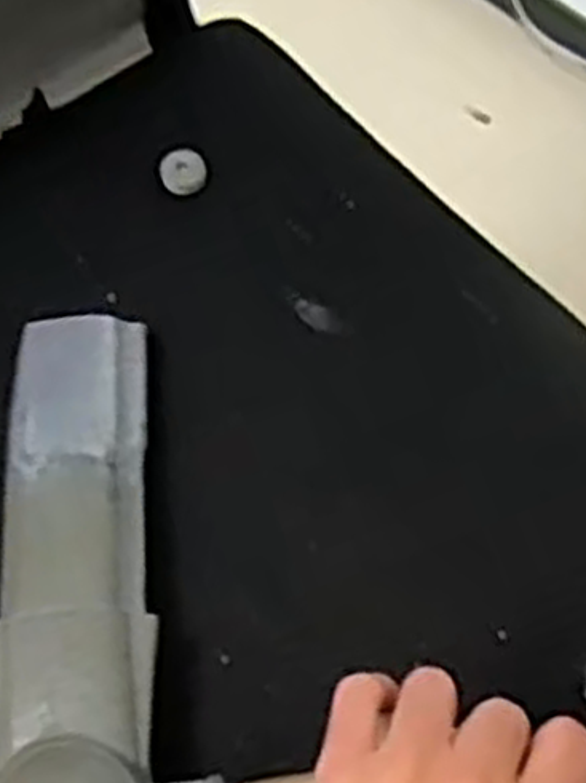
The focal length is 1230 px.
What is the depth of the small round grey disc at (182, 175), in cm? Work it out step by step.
Edge pixels: (157, 172), (209, 172)
True size ≈ 2.6 cm
Size in the image = 209 − 157 = 52 px
Depth = focal length × true size / size in the image = 1230 × 2.6 / 52 = 61.5 cm
